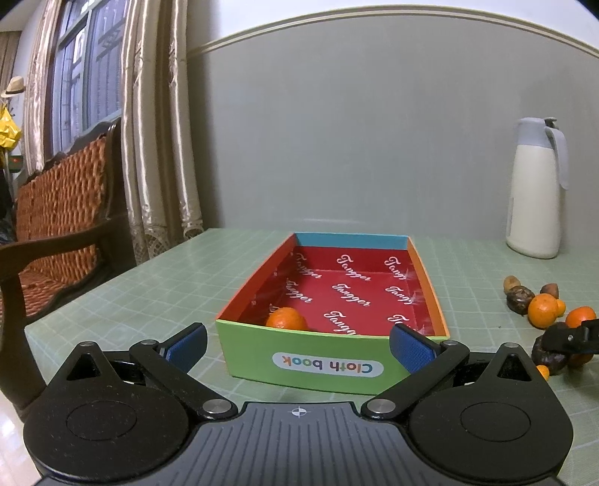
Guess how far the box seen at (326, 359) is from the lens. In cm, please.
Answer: Approximately 18.1 cm.
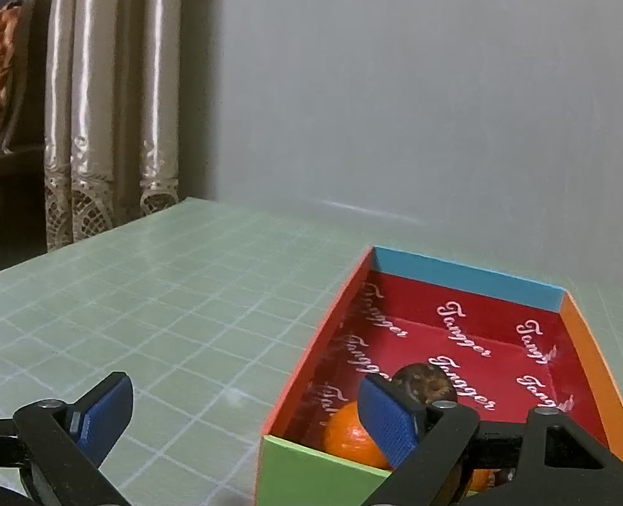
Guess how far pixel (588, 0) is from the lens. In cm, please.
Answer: Approximately 45.3 cm.
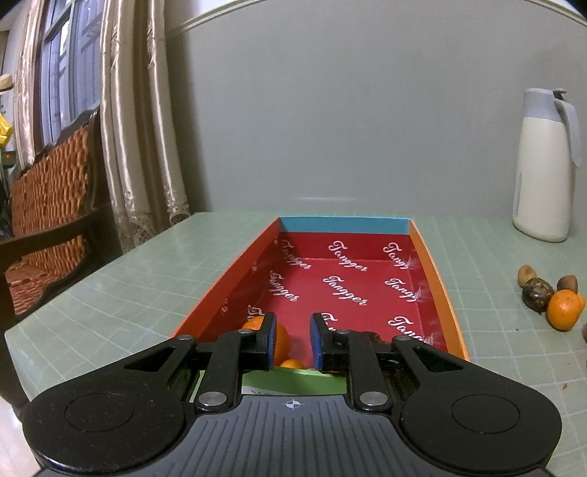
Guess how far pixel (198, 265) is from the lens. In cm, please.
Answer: Approximately 37.1 cm.
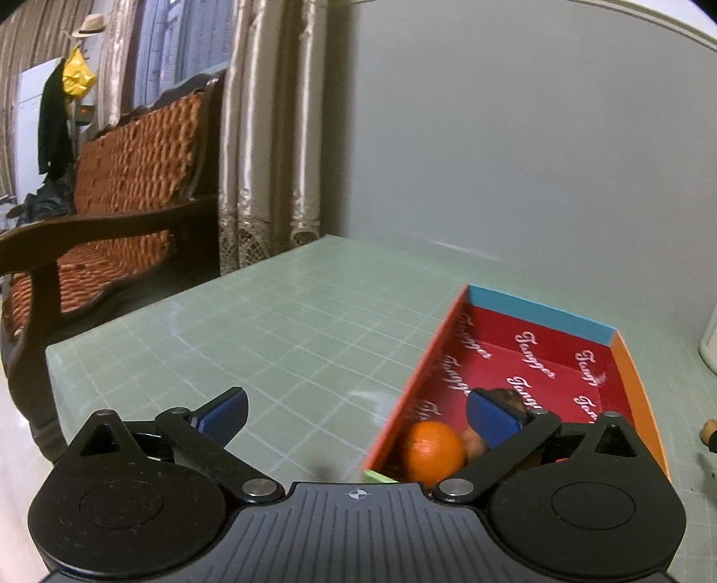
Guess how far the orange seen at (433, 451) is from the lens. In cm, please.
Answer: Approximately 16.3 cm.
